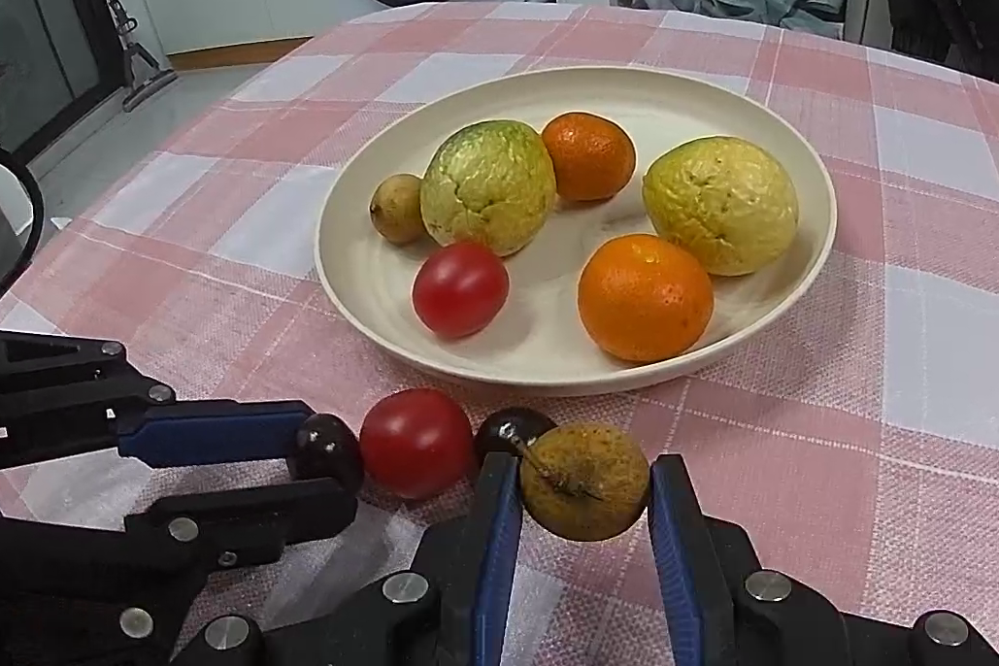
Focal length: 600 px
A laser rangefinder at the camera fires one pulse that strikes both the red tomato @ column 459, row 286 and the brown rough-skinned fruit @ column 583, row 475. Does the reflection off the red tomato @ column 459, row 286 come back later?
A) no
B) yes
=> B) yes
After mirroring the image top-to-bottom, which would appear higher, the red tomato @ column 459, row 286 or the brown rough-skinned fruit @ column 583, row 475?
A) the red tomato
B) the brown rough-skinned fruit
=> B) the brown rough-skinned fruit
